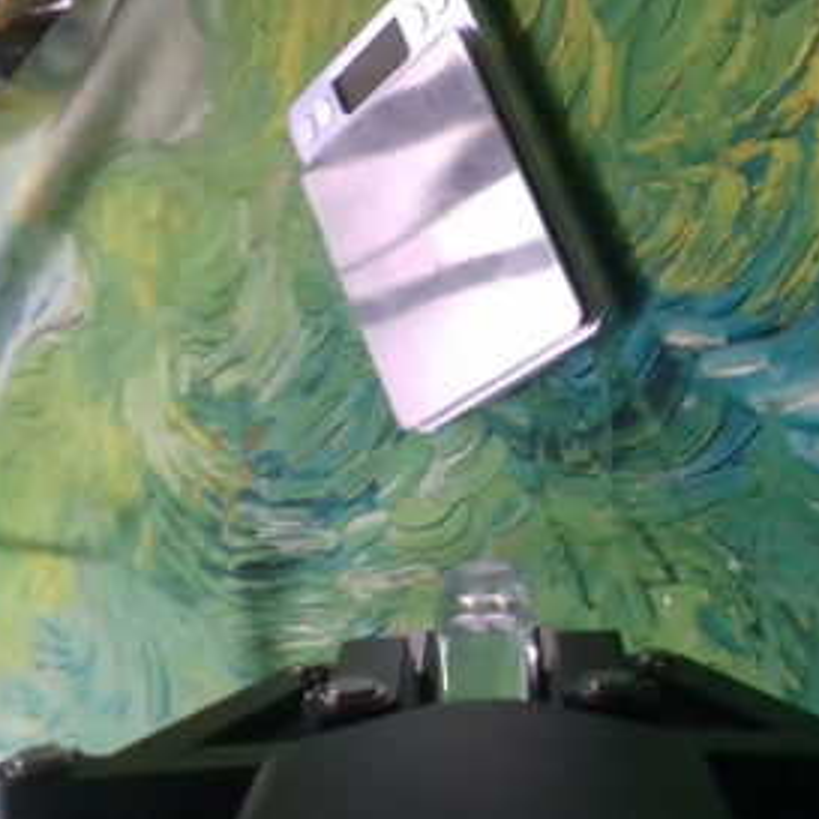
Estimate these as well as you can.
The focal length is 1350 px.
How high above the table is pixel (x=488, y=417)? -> 0.0 centimetres
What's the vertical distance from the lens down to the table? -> 28.8 centimetres
